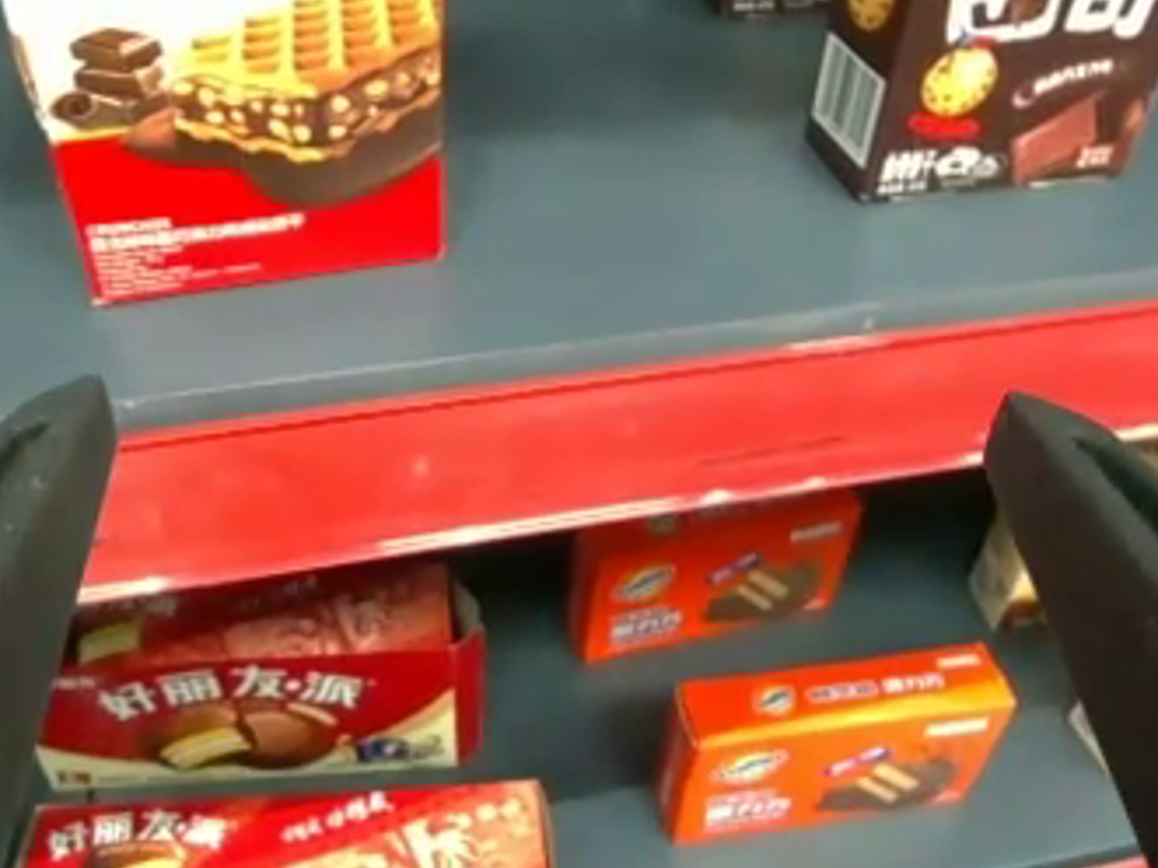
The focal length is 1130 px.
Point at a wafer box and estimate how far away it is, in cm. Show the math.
Pixel: (844, 740)
Edge pixels: (665, 765), (1009, 719)
Size in pixels = sqrt((1009 - 665)^2 + (765 - 719)^2) = 347 px
True size: about 17.6 cm
Distance = focal length * true size / size in pixels = 1130 * 17.6 / 347 = 57.3 cm
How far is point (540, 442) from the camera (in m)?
0.291
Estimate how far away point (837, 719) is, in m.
0.562
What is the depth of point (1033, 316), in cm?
30.4
